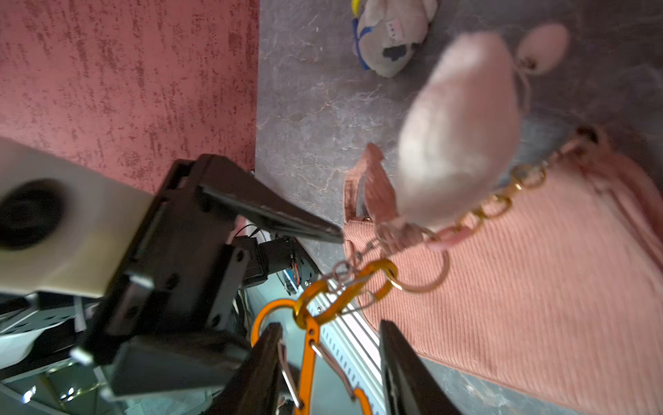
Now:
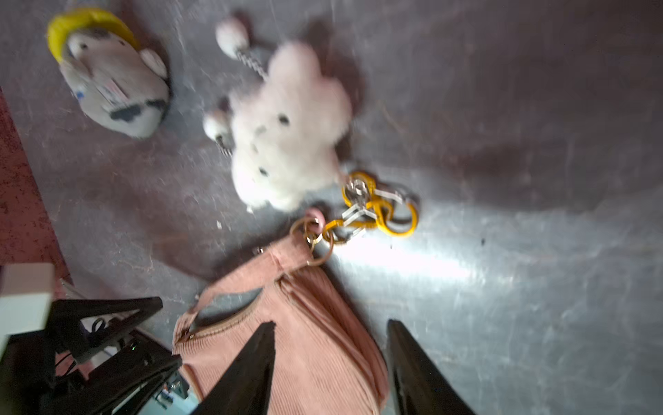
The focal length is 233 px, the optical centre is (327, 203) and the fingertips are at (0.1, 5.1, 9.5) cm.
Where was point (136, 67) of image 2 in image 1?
[417, 9]
